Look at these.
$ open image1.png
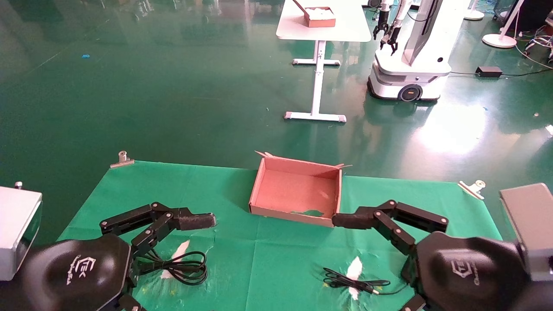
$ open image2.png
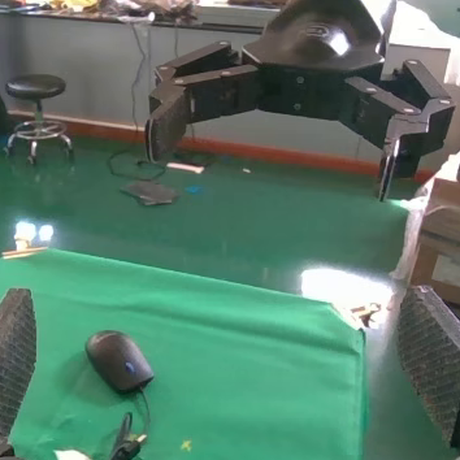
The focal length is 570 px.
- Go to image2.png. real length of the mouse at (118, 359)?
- 94 millimeters
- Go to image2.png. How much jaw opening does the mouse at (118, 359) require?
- 59 millimeters
